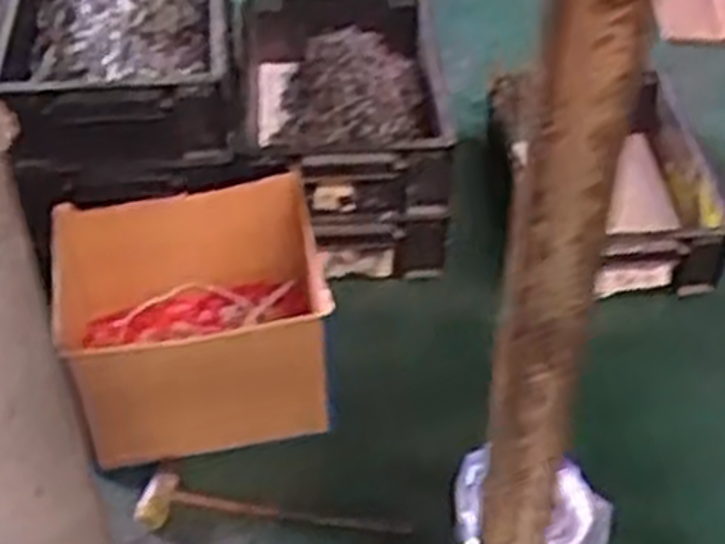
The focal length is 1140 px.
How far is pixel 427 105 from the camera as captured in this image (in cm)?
139.2

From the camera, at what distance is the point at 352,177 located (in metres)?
1.301

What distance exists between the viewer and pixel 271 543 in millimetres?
1151

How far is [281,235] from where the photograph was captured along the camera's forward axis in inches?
53.10

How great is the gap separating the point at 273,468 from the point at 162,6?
0.545 metres

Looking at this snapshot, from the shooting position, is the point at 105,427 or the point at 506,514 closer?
the point at 506,514

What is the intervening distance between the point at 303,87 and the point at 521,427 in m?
1.076

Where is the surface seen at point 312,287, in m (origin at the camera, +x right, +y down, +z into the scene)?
(-0.060, 0.019, 1.385)

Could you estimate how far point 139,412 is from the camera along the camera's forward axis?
46.25 inches

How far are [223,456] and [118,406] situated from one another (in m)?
0.137

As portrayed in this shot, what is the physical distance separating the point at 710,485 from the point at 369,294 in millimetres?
464

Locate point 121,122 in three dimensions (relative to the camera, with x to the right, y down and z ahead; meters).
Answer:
(-0.258, -0.159, 1.221)

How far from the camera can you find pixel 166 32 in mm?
1305

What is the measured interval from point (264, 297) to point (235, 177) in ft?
0.490

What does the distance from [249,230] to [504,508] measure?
0.858 m

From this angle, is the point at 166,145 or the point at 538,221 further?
the point at 166,145

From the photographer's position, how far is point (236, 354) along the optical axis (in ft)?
3.822

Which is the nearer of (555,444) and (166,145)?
(555,444)

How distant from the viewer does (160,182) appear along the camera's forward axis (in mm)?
1281

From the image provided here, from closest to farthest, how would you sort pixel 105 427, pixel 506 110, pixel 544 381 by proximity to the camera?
pixel 544 381
pixel 105 427
pixel 506 110

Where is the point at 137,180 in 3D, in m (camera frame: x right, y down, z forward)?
(-0.251, -0.102, 1.276)

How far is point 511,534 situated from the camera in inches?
20.56

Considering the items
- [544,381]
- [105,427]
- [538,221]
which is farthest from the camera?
[105,427]
